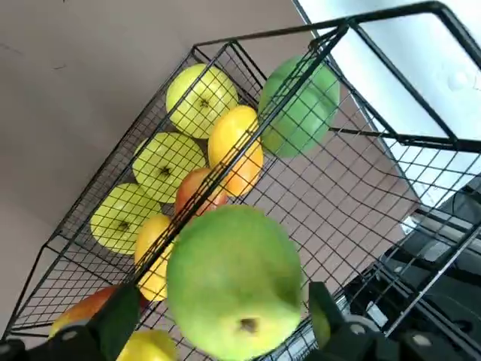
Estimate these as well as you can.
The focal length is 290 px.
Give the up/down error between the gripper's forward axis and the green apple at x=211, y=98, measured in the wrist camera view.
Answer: 5.6 in up
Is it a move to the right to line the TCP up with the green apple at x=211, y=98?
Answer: no
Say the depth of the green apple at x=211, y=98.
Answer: 16.1 in
